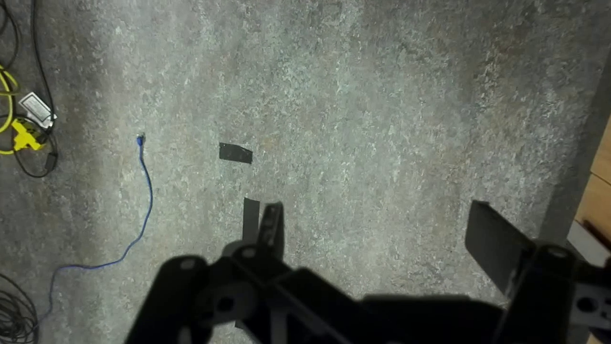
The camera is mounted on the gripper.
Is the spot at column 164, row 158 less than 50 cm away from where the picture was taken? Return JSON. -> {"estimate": false}
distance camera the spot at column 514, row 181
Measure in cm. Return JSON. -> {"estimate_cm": 86.9}
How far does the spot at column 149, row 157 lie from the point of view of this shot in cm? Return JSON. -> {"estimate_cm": 108.5}
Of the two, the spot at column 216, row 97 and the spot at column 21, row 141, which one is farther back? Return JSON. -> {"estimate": "spot at column 21, row 141"}
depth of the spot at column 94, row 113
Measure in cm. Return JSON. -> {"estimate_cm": 106.9}
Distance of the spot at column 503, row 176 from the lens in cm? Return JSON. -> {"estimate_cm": 87.1}
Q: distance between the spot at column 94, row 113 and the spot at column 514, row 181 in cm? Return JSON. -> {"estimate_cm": 119.6}
